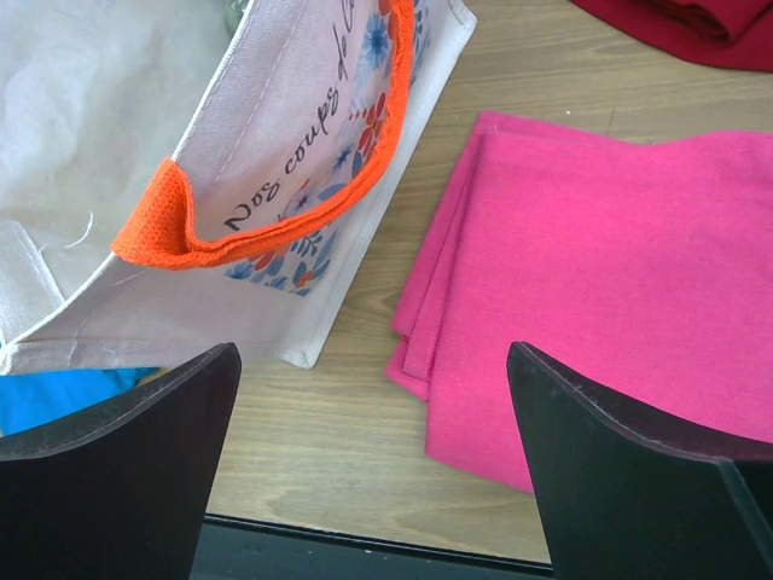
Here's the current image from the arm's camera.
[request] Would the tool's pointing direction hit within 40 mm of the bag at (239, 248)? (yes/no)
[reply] no
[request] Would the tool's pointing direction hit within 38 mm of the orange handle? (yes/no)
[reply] no
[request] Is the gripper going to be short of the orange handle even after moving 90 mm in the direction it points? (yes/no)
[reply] no
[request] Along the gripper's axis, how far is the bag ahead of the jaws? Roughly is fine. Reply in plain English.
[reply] 62 mm ahead.
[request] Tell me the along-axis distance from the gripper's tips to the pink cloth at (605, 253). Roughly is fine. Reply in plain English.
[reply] That'd be 154 mm.
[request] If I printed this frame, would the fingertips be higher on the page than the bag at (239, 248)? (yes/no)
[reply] No.
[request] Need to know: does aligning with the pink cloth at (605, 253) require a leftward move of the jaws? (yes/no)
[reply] no
